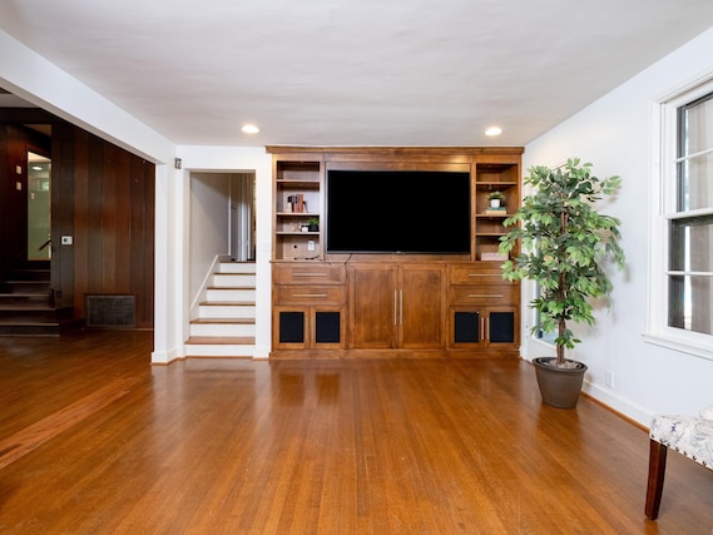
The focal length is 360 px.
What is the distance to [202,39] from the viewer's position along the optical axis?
80.5 inches

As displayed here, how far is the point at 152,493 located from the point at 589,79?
3.72 metres

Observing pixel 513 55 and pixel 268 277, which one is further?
pixel 268 277

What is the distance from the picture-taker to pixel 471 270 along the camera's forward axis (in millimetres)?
4215

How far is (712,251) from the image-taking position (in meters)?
2.26

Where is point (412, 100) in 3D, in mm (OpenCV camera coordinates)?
(442, -1331, 2899)

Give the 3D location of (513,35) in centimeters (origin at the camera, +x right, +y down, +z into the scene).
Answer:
(88, -131, 208)

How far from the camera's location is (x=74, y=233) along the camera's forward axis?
5.58 m

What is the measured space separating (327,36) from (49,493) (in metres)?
2.76

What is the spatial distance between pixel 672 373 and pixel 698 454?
1161 millimetres

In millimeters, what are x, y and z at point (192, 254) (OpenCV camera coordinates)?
(-2061, -157, 4399)

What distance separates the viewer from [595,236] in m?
2.64

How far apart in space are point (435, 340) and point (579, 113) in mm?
2604

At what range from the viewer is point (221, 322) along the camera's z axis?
4375 millimetres

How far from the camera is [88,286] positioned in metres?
5.59

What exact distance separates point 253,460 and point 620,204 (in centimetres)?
311

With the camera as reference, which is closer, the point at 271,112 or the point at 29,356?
the point at 271,112

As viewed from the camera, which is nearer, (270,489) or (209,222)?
(270,489)

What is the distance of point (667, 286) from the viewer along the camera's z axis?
2522mm

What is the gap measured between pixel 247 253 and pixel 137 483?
4.89 m

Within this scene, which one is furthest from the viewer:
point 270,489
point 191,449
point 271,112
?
point 271,112

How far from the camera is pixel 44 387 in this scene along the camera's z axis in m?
3.04

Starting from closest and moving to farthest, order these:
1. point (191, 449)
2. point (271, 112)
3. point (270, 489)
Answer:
1. point (270, 489)
2. point (191, 449)
3. point (271, 112)
